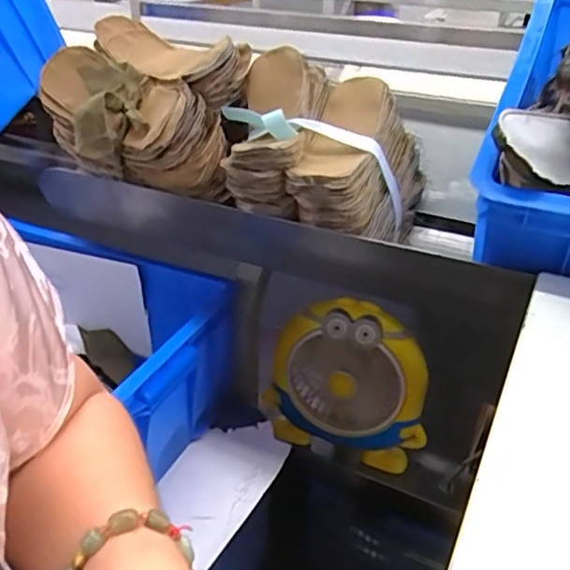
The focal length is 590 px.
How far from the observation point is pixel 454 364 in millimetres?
921

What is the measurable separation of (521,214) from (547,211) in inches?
0.78

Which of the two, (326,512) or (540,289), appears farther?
(326,512)

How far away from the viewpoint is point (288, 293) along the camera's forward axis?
1.13 metres

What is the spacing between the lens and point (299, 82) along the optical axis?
0.65 meters

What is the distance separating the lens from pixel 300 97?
0.65 metres

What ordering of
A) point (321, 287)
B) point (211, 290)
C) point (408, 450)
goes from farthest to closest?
point (321, 287) > point (408, 450) > point (211, 290)

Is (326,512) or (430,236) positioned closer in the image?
(430,236)

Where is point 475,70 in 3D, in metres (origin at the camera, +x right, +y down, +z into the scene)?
(0.272, -0.307, 0.849)

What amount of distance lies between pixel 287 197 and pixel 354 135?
0.10 m

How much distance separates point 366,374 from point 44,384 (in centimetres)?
65.3

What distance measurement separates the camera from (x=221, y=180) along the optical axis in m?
0.66

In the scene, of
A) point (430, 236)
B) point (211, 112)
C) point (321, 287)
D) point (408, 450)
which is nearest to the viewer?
point (211, 112)

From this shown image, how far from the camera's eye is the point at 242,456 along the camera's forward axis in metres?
0.79

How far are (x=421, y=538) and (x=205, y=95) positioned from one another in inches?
28.48

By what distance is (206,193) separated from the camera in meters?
0.67

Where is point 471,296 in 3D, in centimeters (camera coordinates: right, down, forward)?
(18.6, 1.1, 59.1)

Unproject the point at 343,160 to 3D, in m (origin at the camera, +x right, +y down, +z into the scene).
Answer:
(0.060, -0.128, 0.607)

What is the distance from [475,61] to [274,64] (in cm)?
33.5

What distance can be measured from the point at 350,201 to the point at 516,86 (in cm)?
18.6

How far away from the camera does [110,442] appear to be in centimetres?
33.4

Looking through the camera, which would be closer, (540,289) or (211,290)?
(540,289)

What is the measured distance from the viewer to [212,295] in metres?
0.80
